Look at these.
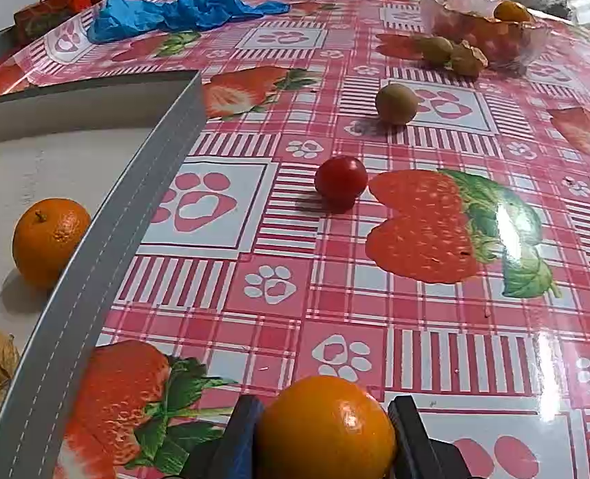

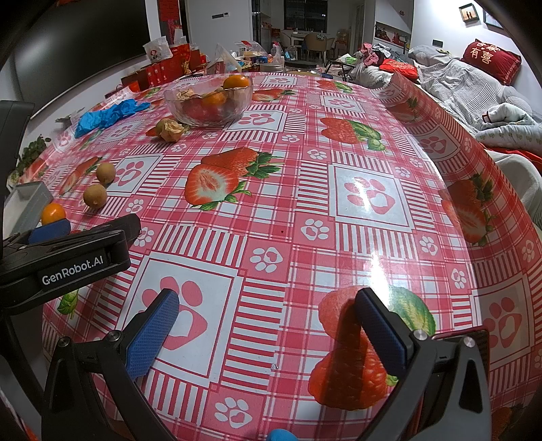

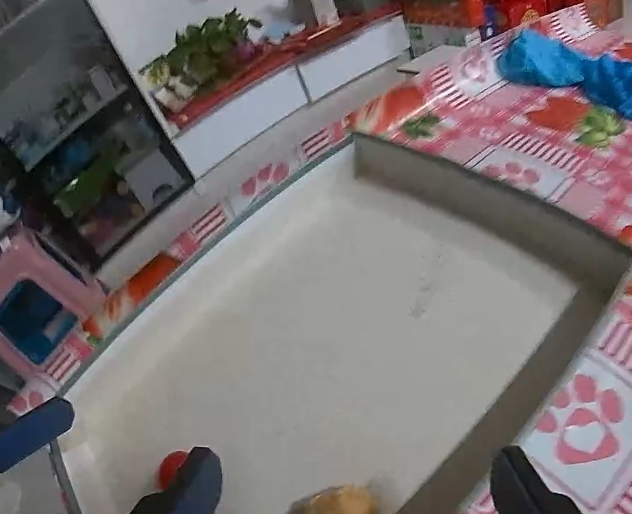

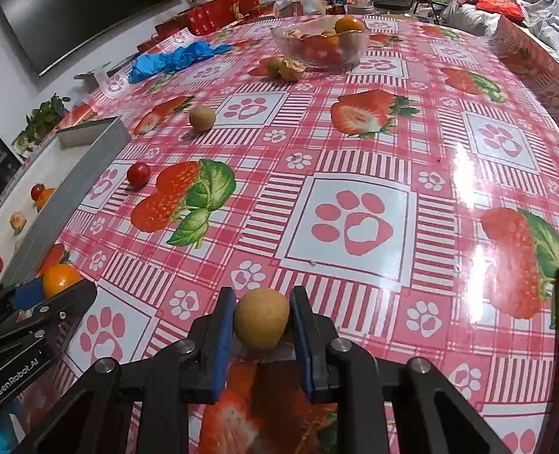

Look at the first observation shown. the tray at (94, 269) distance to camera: 14.1 cm.
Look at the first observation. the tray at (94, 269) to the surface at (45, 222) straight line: 3.1 cm.
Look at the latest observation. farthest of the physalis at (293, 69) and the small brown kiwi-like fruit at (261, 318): The physalis.
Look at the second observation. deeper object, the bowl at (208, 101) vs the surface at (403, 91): The surface at (403, 91).
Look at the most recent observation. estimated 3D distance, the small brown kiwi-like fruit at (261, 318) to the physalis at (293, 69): 26.3 cm.
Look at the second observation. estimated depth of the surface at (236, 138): 21.9 cm.
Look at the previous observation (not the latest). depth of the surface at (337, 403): 19.5 cm.
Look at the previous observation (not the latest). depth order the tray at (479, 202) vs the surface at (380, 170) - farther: The surface at (380, 170).
